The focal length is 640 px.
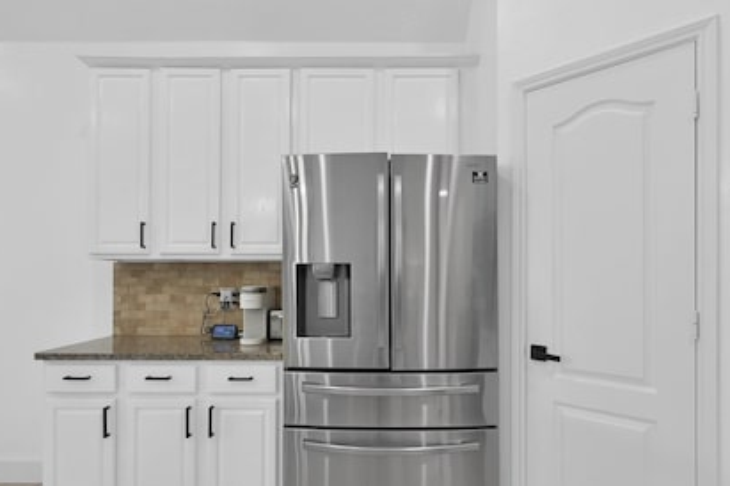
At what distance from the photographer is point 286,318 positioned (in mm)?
2834

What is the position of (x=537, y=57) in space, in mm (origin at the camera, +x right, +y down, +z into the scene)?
(735, -786, 2757)

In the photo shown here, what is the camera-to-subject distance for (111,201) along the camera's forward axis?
3522 millimetres

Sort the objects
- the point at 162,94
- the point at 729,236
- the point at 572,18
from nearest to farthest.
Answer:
the point at 729,236 → the point at 572,18 → the point at 162,94

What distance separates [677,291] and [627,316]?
208 mm

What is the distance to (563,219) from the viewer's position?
2612 millimetres

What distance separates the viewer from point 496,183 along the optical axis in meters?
2.79

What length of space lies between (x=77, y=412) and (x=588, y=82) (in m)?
2.76

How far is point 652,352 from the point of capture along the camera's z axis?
2287 millimetres

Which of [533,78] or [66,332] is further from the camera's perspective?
[66,332]

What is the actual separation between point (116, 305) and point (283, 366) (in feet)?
4.85

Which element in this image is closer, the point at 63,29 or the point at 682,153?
the point at 682,153

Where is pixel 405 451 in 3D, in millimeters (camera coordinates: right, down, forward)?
(175, 895, 2681)

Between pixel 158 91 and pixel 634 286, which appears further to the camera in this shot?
pixel 158 91

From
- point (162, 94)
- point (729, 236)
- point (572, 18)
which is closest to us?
point (729, 236)

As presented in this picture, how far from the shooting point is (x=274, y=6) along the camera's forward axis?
3780mm

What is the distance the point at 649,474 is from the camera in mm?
2279

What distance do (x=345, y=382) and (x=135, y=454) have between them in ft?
3.82

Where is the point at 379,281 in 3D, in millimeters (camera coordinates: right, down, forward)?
(62, 168, 2740)

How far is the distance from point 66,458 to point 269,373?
3.50 feet

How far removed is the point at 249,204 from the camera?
3525mm

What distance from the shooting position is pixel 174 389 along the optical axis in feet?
10.1

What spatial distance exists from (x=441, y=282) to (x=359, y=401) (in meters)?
0.62
